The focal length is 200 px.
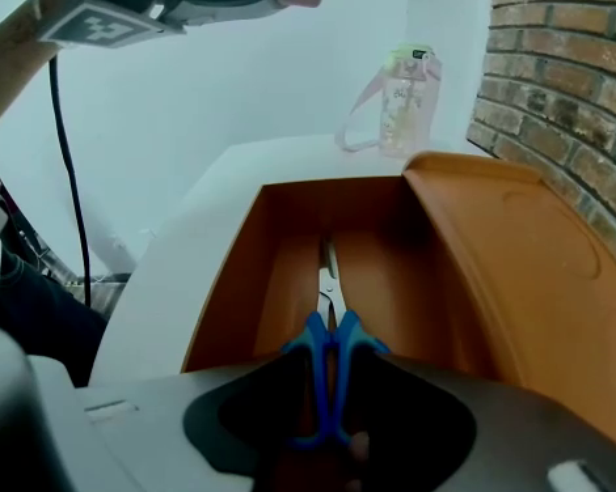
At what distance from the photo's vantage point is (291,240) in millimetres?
189

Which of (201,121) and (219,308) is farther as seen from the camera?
(201,121)

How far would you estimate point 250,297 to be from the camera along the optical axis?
0.131 meters

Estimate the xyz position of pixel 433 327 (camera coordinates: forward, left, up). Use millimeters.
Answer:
(112, -85, -57)

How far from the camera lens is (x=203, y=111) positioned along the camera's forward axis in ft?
1.367

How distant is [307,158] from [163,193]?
538 millimetres

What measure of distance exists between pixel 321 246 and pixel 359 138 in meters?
0.337

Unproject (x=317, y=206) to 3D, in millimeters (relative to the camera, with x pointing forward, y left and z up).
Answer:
(166, -8, 34)

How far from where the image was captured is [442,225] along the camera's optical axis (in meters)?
0.090

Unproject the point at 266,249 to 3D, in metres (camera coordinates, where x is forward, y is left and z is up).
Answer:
(0.161, 0.034, -0.003)

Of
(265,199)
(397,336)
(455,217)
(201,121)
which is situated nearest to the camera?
(455,217)

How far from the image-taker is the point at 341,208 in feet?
0.540

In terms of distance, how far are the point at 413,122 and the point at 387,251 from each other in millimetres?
235

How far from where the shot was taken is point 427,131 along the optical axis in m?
0.254

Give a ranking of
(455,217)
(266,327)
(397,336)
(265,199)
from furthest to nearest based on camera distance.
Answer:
(265,199)
(266,327)
(397,336)
(455,217)

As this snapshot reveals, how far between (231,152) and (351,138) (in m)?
0.272

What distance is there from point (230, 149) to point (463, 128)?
594 mm

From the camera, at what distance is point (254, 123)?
1.433 ft

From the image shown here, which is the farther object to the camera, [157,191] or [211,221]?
[157,191]

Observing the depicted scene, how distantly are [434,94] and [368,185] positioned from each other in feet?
0.741

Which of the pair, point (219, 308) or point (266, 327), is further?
point (266, 327)

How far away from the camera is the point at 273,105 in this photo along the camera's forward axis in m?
0.408

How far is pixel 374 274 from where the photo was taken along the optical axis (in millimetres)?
151
